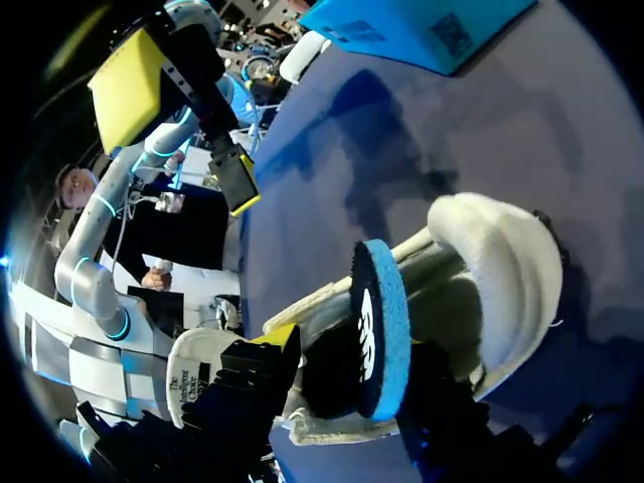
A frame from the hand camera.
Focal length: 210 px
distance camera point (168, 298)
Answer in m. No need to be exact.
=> 1.92 m
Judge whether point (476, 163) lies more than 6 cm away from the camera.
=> Yes
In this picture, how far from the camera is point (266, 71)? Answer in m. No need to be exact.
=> 2.08 m
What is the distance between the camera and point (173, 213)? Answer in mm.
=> 667 mm
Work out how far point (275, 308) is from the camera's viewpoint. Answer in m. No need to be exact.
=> 0.36 m
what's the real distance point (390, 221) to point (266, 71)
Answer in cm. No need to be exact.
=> 323 cm
